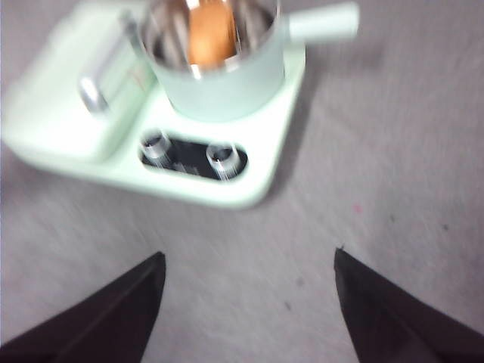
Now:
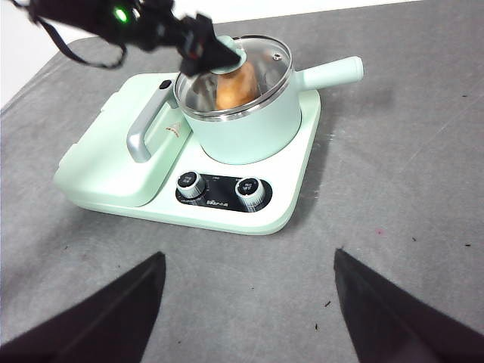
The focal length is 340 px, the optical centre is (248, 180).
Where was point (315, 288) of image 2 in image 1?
[289, 266]
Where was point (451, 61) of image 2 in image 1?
[448, 19]
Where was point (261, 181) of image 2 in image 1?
[235, 145]
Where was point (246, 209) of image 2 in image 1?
[219, 178]
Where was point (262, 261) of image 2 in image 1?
[234, 234]
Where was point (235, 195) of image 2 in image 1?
[206, 160]
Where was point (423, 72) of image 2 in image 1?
[417, 29]
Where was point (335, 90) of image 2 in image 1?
[321, 41]
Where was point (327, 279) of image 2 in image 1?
[301, 256]
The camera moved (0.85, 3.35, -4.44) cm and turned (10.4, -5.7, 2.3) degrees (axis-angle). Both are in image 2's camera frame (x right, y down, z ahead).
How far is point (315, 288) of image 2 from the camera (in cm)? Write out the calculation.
Same point in image 1: (289, 266)
Lens distortion: small
Without the rotation = (289, 266) rotated by (-10.4, 5.7, -2.3) degrees = (333, 335)
Disparity in y = 335 − 288 = 47 px
Pixels from centre = 335 − 180 = 155 px
Depth = (focal length × move down − pixels from centre × move ahead) / disparity = (340 × 3.35 − 155 × (-4.44)) / 47 = (1139 − (-688.2)) / 47 = 1827.2 / 47 = 38.9 cm
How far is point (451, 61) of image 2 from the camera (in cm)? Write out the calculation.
Same point in image 1: (448, 19)
Lens distortion: small
Without the rotation = (448, 19) rotated by (-10.4, 5.7, -2.3) degrees = (475, 74)
Disparity in x = 475 − 451 = 24 px
Pixels from centre = 475 − 248 = 227 px
Depth = (focal length × move right − pixels from centre × move ahead) / disparity = (340 × 0.85 − 227 × (-4.44)) / 24 = (289 − (-1007.88)) / 24 = 1296.88 / 24 = 54.0 cm
